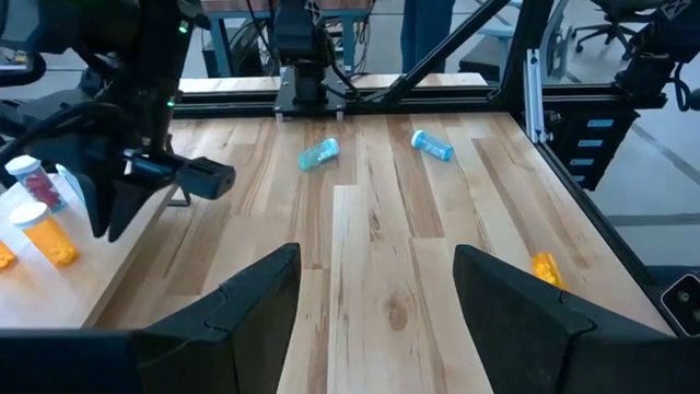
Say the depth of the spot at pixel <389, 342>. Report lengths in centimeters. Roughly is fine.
32 centimeters
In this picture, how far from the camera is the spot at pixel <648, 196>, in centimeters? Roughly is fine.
175 centimeters
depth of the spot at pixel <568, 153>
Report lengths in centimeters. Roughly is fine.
69 centimeters
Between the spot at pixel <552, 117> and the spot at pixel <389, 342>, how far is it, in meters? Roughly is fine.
0.54 meters
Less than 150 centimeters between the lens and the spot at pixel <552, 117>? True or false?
true
